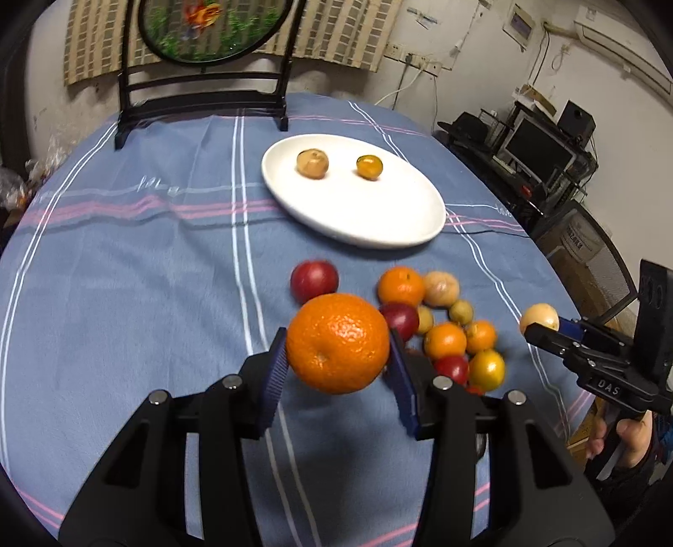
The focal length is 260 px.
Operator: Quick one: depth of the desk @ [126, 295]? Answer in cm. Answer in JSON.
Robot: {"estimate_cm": 17.4}
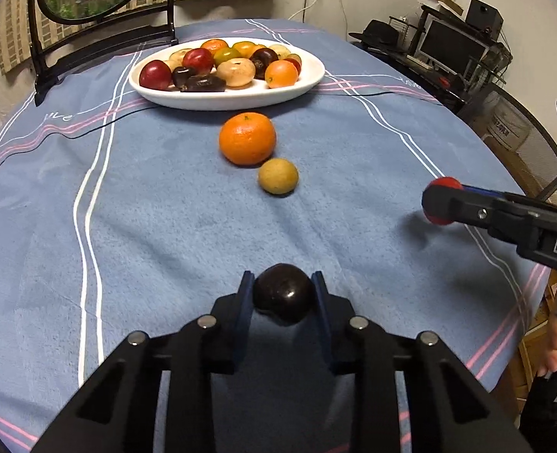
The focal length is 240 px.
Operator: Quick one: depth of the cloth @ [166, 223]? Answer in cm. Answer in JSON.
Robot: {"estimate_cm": 14.1}
